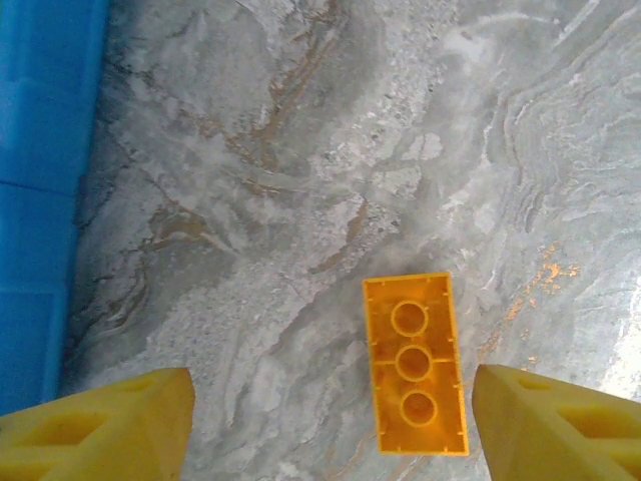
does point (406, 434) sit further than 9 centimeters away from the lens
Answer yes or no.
Yes
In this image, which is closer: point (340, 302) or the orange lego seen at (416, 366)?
The orange lego seen at (416, 366)
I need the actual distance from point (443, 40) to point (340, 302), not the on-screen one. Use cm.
~12 centimeters
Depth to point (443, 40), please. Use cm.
~17 centimeters
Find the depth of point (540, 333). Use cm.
~15 centimeters
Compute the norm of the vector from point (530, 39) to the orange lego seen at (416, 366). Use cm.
~14 centimeters
